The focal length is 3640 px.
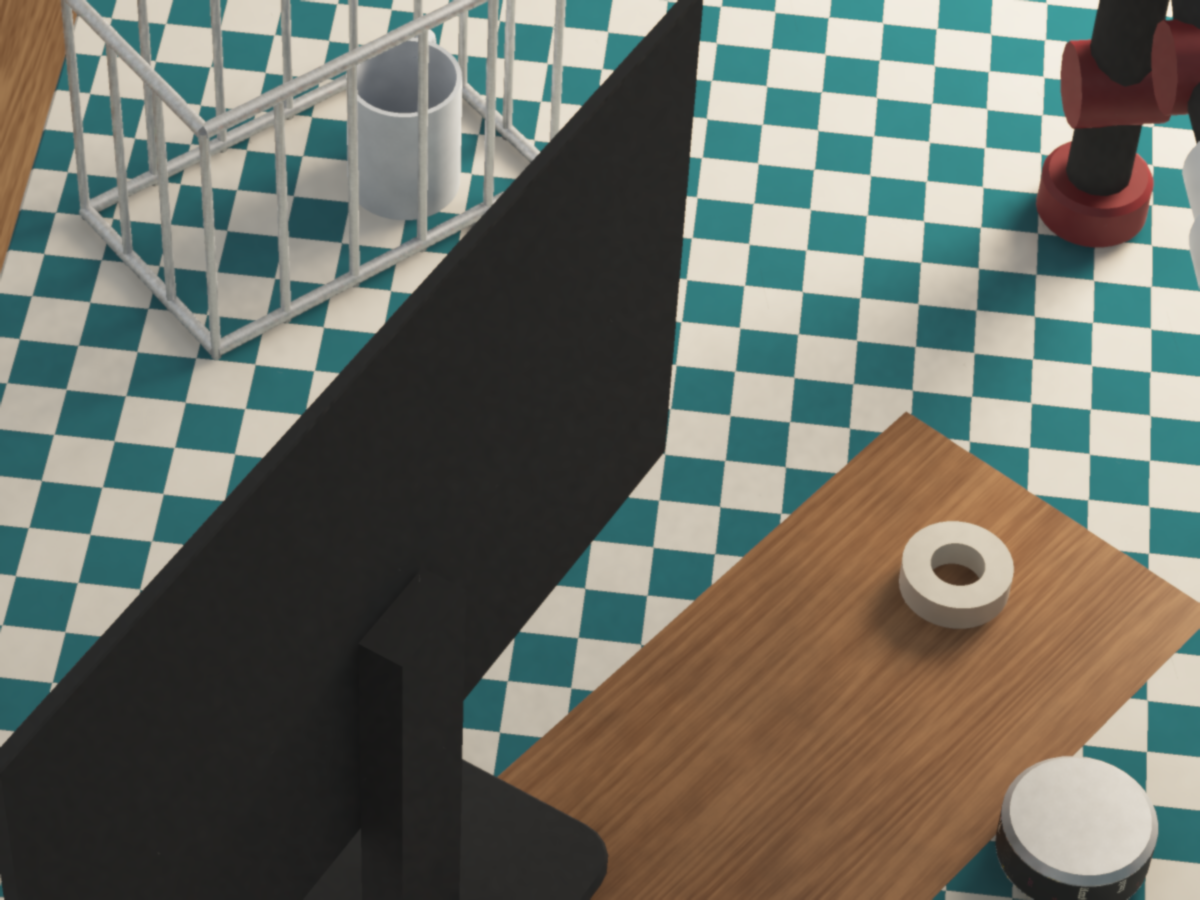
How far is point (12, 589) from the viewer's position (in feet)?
6.840

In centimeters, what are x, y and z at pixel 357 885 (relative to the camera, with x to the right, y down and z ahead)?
(-13.0, 23.3, 195.1)

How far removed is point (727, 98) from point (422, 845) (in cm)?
70.0

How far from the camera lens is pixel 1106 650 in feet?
6.852

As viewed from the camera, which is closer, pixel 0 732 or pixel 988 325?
pixel 0 732

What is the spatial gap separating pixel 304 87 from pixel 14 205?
4.633ft

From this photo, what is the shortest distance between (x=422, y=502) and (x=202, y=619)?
0.195 m

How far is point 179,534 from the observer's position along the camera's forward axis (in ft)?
6.943

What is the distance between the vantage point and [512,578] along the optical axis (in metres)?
1.876

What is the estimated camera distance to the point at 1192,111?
2030 millimetres

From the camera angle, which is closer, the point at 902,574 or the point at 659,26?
the point at 659,26

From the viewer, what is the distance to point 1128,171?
2.273m

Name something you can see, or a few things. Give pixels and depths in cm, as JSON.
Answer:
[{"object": "mug", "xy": [399, 130], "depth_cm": 223.0}]

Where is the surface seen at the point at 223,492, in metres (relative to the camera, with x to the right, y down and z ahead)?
(-0.221, 0.025, 2.138)

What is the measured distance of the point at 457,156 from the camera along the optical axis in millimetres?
2281

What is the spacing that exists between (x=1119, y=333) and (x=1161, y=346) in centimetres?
2.7

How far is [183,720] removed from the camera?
5.171ft

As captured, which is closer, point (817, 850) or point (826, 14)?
point (817, 850)
